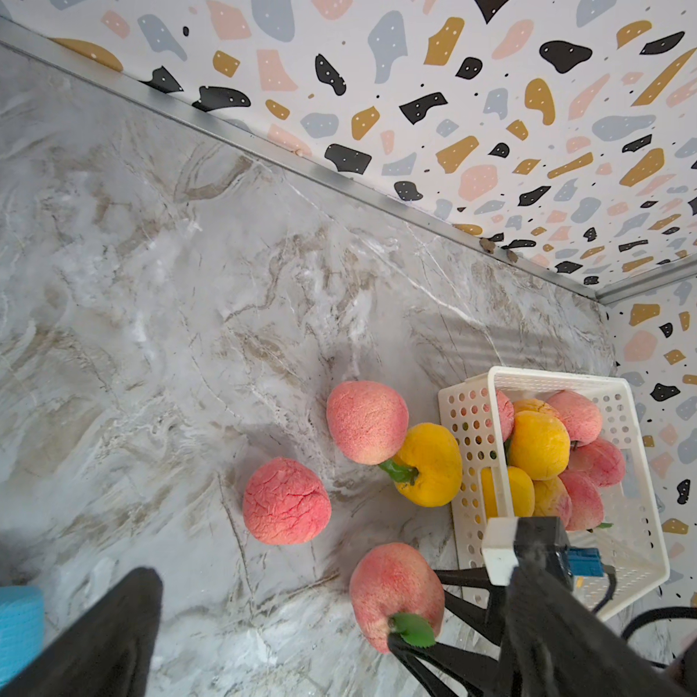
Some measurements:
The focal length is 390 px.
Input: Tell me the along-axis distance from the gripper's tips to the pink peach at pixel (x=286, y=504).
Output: Roughly 14.1 centimetres ahead of the tips.
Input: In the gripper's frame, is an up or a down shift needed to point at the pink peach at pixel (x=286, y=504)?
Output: It's down.
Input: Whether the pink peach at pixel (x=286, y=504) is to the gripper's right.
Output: No
